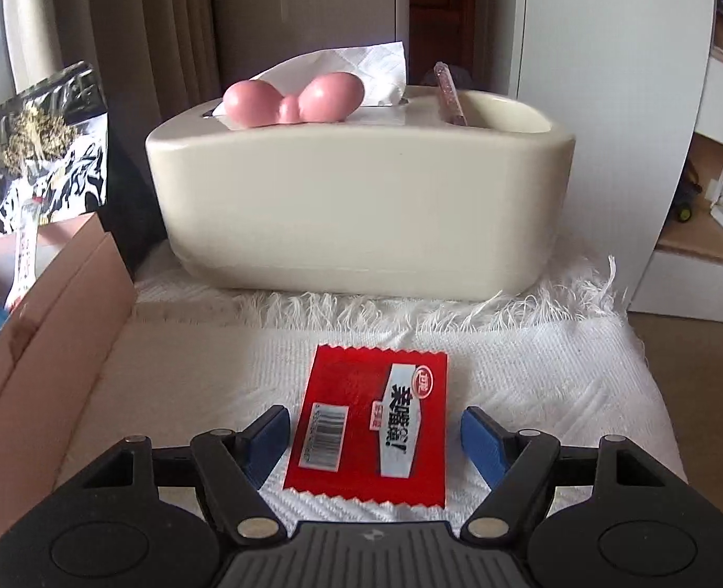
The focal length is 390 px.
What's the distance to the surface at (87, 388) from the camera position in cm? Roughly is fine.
17

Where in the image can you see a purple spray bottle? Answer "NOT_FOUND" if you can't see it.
NOT_FOUND

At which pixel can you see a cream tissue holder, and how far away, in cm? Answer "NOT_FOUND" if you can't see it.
(358, 197), 18 cm

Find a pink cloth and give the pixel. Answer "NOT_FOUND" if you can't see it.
NOT_FOUND

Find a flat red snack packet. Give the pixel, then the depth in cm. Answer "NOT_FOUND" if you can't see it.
(369, 428), 15 cm

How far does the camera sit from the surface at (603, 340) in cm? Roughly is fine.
18

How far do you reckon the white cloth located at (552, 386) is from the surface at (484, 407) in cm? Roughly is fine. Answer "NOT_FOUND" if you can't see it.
4

